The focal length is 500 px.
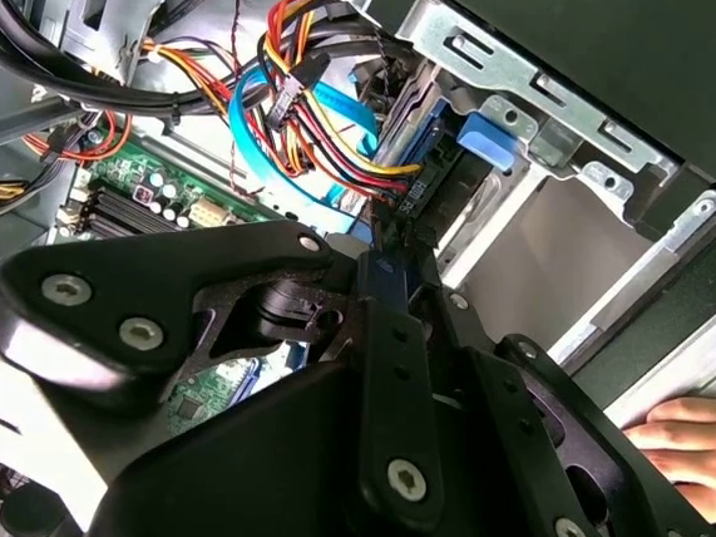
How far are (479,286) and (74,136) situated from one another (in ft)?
0.835

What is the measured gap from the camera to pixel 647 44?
0.114 metres

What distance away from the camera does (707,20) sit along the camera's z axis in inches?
4.37

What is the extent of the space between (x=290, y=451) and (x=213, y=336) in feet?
0.133

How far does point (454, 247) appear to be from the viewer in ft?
0.554

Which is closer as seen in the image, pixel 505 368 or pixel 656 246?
pixel 505 368

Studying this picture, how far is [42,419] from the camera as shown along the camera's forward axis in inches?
2.67

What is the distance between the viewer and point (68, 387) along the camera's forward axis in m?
0.067

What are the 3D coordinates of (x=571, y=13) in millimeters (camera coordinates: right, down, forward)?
(49, -59, 113)

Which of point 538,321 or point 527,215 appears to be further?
point 527,215

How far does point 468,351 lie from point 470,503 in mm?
34

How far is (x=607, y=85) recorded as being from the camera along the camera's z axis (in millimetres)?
119

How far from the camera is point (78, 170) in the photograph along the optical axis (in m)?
0.312

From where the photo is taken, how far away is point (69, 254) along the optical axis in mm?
76

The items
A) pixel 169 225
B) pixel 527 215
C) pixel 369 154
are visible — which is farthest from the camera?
pixel 169 225

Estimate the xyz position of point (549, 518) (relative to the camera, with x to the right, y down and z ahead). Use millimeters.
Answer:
(26, 34, 67)

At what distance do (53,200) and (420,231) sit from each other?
29.0 cm

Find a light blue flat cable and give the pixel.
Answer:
(344, 106)
